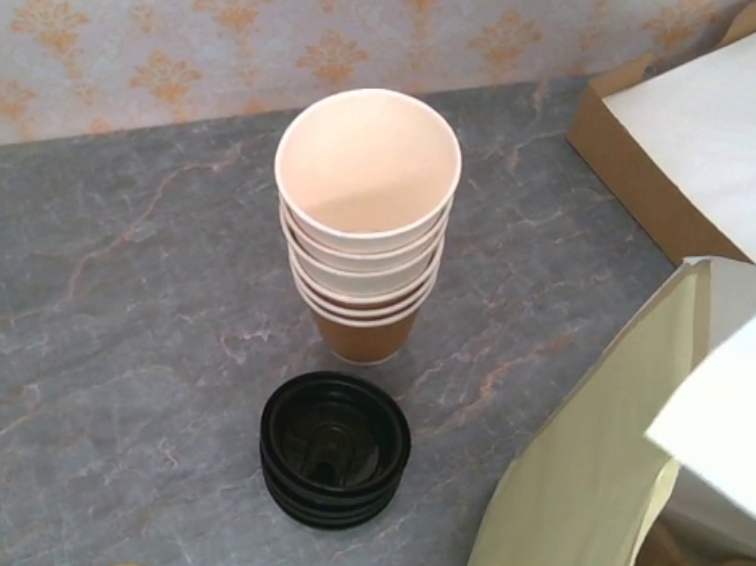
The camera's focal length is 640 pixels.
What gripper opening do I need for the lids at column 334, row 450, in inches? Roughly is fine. roughly 3 inches
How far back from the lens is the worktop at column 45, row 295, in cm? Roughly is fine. roughly 50 centimeters
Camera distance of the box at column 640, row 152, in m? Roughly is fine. roughly 0.44 meters
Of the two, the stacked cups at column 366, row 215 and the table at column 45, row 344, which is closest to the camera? the stacked cups
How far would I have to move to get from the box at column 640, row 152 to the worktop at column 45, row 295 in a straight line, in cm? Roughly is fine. roughly 46 centimeters
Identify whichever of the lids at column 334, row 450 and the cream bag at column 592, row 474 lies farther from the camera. the lids
